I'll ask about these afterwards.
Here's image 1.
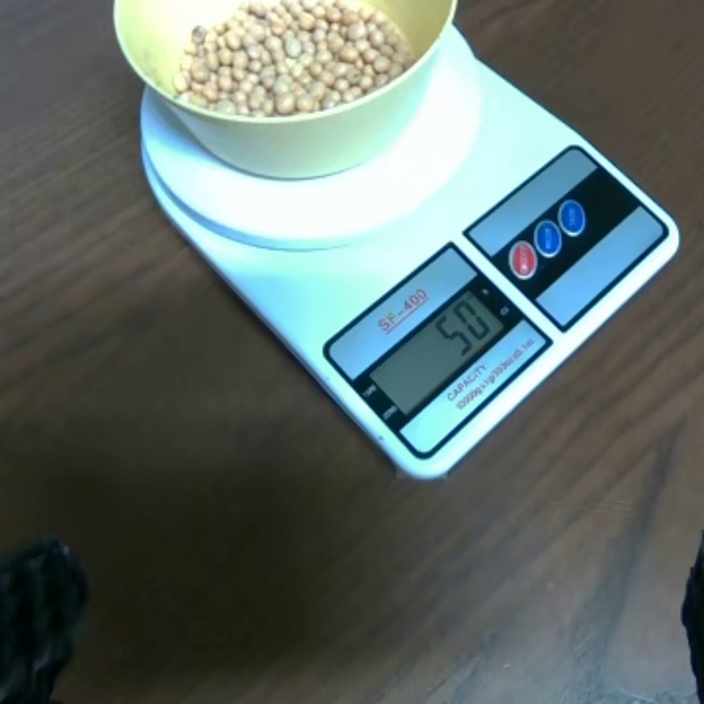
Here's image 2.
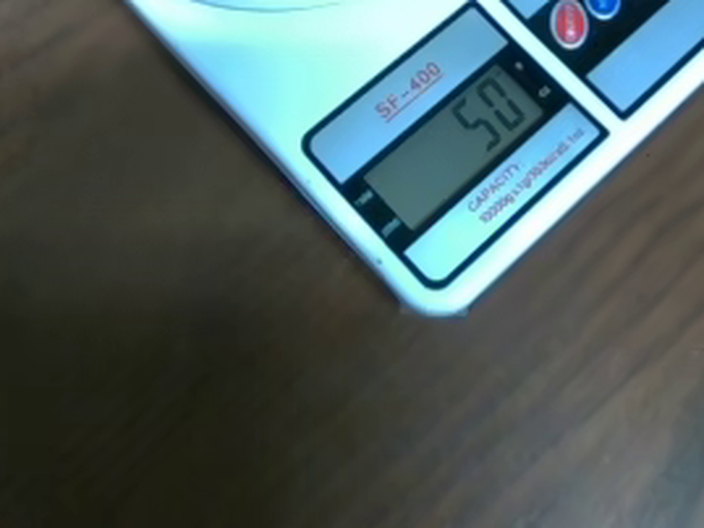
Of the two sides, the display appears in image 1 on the right.
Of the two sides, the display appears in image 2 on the right.
